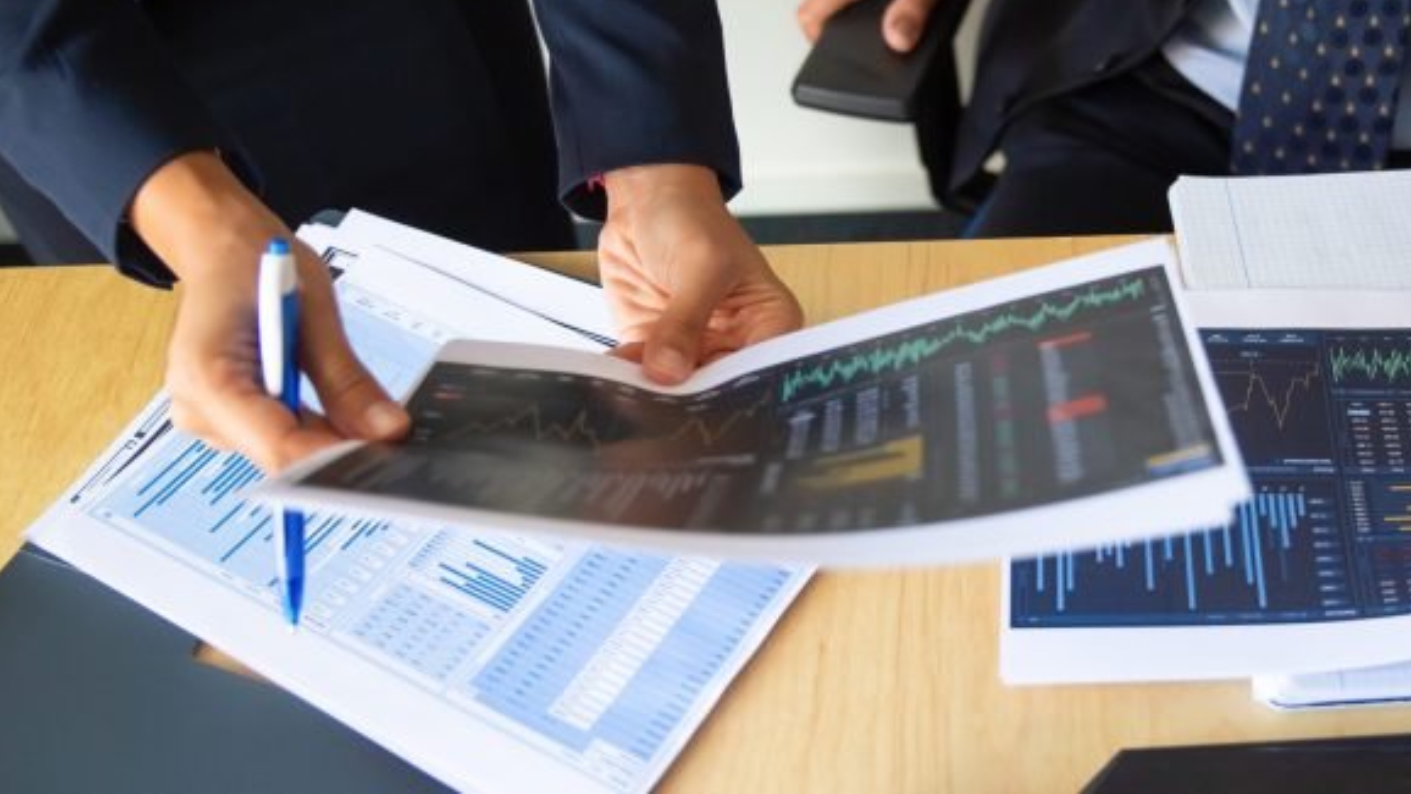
**Question:** Measure how far the blue pen at (281, 387) and the financial chart printout at (828, 428) are from each other.
**Answer:** 18.7 centimetres

**Question:** how wide the blue pen at (281, 387) is?
**Answer:** 1.0 centimetres

**Question:** What depth would a depth sensor at the camera report for the financial chart printout at (828, 428)?
**Answer:** 62.1 centimetres

**Question:** Camera-to-blue pen at (281, 387) range?
**Answer:** 64.5 centimetres

